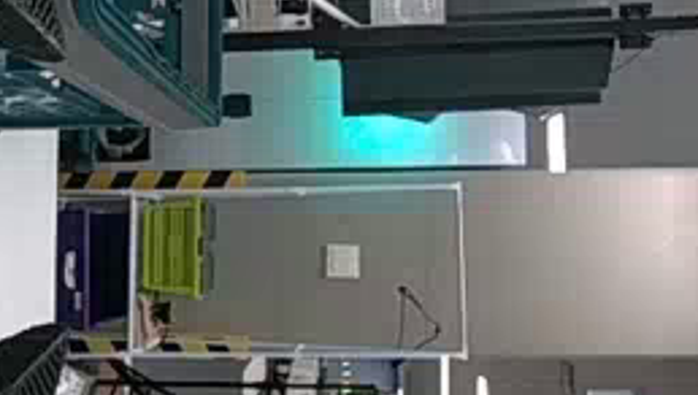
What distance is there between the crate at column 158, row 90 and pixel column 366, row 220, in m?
1.883
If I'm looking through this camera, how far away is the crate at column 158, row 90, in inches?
16.1
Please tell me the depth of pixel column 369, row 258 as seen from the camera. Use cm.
226.5
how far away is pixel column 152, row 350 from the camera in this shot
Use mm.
2014
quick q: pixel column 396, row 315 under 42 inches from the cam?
no
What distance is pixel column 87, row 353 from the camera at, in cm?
200.2
